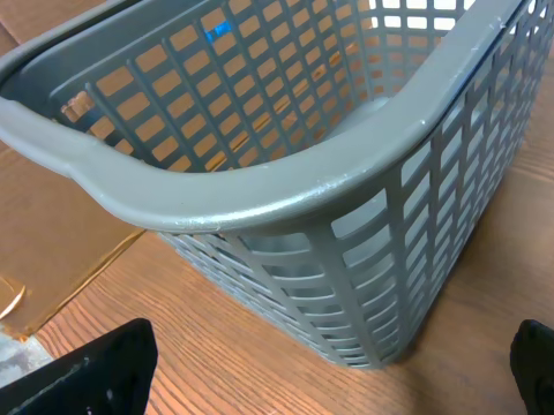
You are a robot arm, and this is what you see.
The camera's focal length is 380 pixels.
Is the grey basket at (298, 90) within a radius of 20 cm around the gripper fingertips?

no

